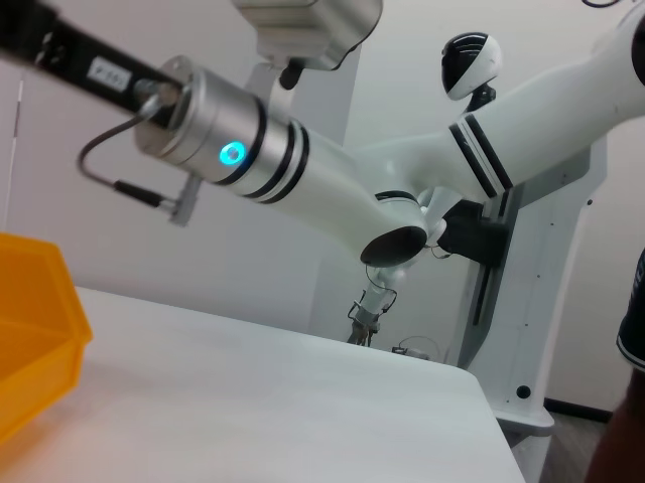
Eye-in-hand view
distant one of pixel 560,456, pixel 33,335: pixel 560,456
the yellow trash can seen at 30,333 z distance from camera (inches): 17.1
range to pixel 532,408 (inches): 79.0
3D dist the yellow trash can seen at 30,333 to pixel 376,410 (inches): 11.7
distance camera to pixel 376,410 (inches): 22.1
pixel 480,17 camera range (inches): 101.7
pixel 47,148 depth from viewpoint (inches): 30.2
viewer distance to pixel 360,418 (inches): 21.2
